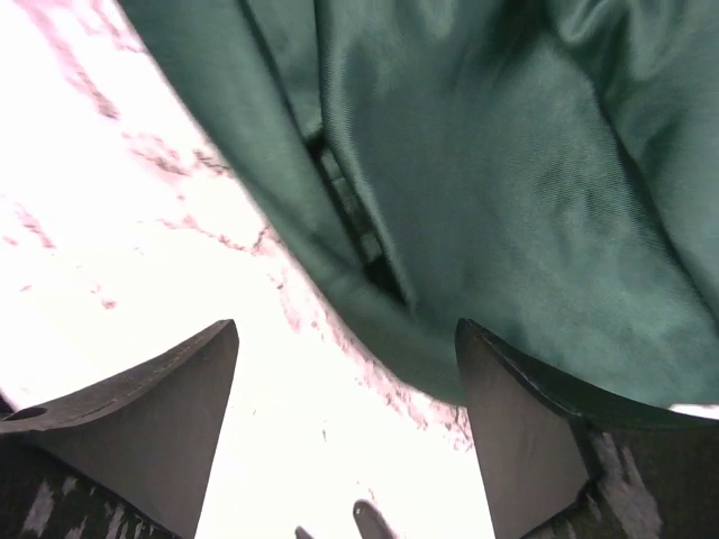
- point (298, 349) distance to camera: 21.1 centimetres
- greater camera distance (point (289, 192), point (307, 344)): point (307, 344)
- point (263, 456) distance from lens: 24.6 centimetres
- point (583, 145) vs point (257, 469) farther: point (257, 469)
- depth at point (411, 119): 15.9 centimetres
